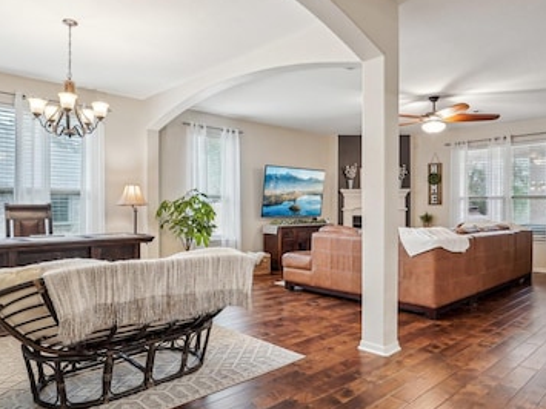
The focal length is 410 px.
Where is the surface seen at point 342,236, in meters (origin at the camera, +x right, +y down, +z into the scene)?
(0.77, 0.36, 4.74)

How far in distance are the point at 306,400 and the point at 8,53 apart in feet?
13.7

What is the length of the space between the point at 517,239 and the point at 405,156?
10.4 ft

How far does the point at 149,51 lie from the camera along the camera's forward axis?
403 cm

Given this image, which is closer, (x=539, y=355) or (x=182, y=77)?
(x=539, y=355)

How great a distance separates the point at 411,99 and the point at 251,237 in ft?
11.2

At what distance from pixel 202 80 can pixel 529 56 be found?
340 centimetres

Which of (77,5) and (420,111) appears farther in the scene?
(420,111)

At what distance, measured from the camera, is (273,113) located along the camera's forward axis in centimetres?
667

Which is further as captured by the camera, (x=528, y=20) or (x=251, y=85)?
(x=251, y=85)

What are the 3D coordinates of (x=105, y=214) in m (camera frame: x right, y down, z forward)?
(-2.20, 0.13, 5.32)

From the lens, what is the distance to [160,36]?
3.68 meters

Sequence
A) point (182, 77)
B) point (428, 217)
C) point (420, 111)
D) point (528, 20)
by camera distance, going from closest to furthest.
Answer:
point (528, 20)
point (182, 77)
point (420, 111)
point (428, 217)

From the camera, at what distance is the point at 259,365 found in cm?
281

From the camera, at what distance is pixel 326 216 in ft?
28.4

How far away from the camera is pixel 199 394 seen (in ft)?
7.76

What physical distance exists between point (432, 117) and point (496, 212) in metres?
3.12

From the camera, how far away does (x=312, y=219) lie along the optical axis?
8.24 m

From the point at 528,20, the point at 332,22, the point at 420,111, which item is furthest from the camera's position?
the point at 420,111

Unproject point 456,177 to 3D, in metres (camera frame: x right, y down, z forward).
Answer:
(3.39, -0.50, 7.87)

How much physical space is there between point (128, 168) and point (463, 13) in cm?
423

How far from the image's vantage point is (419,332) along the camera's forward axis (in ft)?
11.9

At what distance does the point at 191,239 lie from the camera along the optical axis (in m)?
5.59
